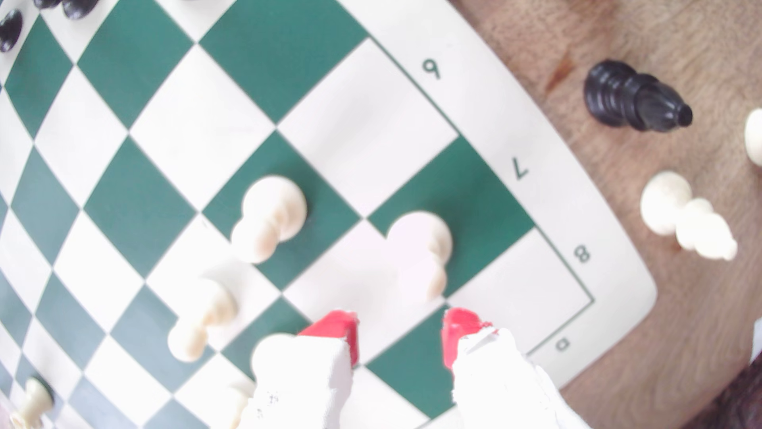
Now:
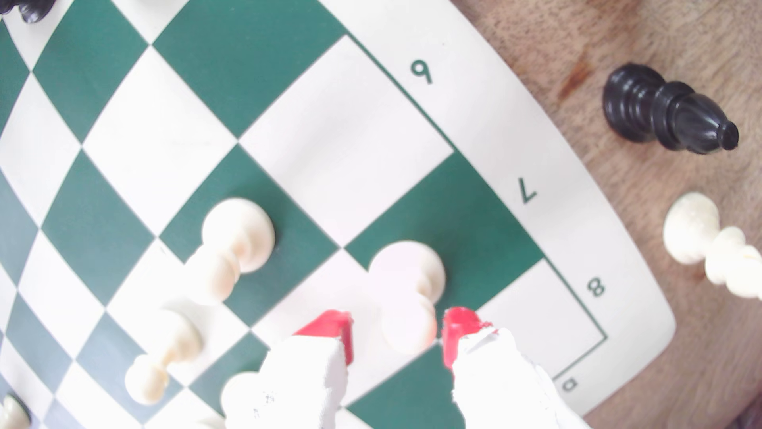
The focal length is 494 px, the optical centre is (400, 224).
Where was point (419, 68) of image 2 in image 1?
[429, 66]
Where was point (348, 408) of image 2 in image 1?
[366, 365]
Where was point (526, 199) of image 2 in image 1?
[520, 176]
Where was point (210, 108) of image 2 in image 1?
[251, 99]
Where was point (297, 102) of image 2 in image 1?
[327, 95]
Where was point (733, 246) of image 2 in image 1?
[701, 213]
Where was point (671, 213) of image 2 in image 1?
[647, 189]
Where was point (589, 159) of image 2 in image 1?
[573, 142]
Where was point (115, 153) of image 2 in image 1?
[161, 138]
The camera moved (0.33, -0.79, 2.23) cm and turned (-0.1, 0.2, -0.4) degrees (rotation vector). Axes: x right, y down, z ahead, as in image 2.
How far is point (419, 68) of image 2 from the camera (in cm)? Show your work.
In image 1: (429, 66)
Lens distortion: too large to triangulate
Estimated depth: about 10.6 cm
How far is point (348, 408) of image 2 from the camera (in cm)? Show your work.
In image 1: (366, 365)
Lens distortion: too large to triangulate
Estimated depth: about 13.8 cm
